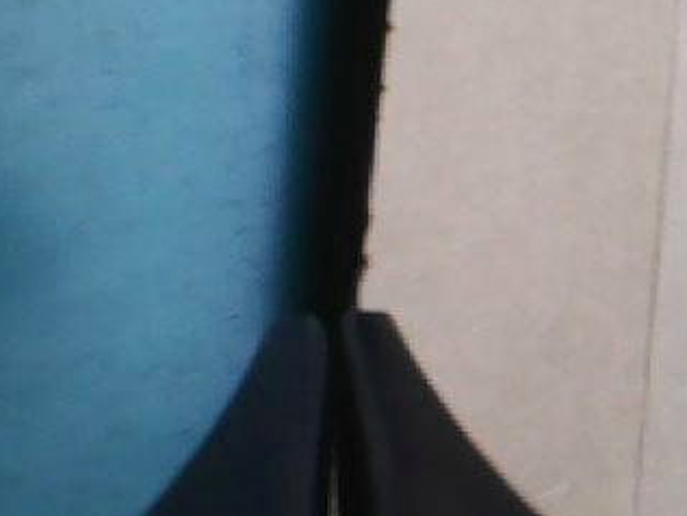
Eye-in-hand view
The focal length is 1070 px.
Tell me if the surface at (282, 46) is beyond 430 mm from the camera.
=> no
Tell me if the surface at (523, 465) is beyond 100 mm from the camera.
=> yes
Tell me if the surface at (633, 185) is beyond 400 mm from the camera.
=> no
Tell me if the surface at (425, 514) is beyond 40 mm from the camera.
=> yes
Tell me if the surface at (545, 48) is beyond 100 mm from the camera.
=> yes
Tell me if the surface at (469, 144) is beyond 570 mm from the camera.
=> no
